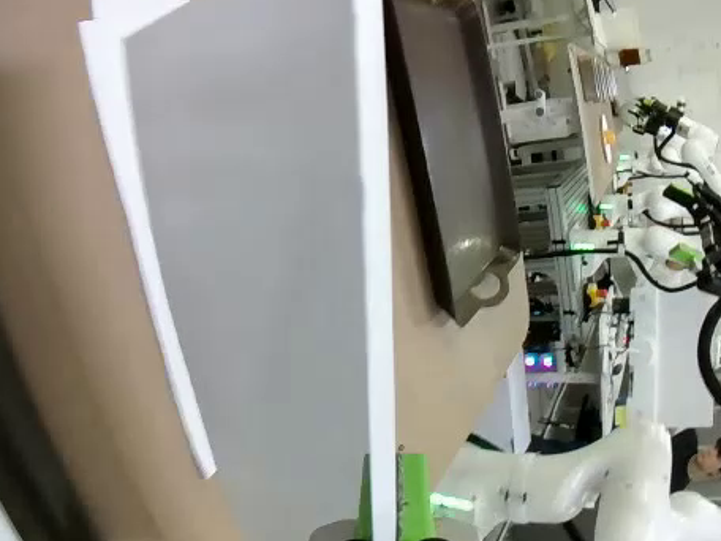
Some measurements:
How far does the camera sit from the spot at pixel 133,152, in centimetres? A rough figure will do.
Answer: 30 cm
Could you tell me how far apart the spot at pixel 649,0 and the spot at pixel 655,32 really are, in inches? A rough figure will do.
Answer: 10 in
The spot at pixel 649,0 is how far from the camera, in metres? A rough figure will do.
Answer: 3.72 m
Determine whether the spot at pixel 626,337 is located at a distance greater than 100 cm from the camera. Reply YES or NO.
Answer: YES
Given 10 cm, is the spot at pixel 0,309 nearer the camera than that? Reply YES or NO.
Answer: NO
